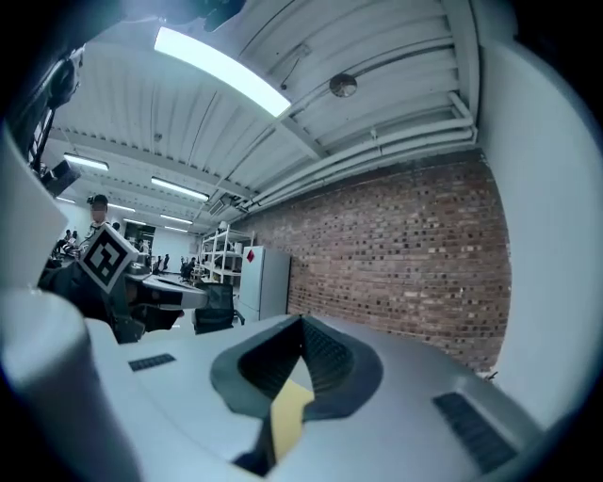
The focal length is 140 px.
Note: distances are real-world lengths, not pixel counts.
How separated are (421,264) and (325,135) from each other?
1.760 meters

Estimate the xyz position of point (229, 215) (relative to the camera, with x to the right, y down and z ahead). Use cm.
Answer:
(-210.3, -78.3, 381.4)

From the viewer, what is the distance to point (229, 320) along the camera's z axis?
5.013ft

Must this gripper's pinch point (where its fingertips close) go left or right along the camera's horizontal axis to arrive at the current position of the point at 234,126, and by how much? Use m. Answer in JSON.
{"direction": "left", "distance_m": 0.811}

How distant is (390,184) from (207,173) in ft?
9.599

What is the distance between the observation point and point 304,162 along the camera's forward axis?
2.026 meters

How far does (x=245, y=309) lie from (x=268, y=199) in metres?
1.853

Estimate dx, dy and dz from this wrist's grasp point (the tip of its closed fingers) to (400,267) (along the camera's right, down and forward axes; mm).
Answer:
(953, 194, 1087)

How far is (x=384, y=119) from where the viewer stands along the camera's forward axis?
1.116 meters

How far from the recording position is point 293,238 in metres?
2.246

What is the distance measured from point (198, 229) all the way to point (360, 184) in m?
5.498

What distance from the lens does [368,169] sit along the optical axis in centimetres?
155.8

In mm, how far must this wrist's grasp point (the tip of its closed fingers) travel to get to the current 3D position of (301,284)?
1959

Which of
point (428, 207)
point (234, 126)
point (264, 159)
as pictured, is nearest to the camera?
point (428, 207)

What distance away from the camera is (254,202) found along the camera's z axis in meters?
2.650

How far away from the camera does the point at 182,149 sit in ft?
5.071

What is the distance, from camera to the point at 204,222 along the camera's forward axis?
434.4cm

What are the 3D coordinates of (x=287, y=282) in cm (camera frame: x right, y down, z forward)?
(-21.5, 61.5, 208.4)

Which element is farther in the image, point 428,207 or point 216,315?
point 216,315

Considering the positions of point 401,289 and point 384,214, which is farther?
point 384,214

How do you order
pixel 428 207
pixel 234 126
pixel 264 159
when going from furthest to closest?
pixel 264 159 → pixel 234 126 → pixel 428 207

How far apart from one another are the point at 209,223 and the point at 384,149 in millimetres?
5215

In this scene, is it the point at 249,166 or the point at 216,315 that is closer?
the point at 216,315

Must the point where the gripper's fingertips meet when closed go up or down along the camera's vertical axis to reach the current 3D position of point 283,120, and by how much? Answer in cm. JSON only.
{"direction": "up", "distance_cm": 131.5}

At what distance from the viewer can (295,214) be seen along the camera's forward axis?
2.325m

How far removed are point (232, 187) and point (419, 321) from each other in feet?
11.171

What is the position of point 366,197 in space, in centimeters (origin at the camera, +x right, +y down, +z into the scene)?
(76.3, -53.0, 154.8)
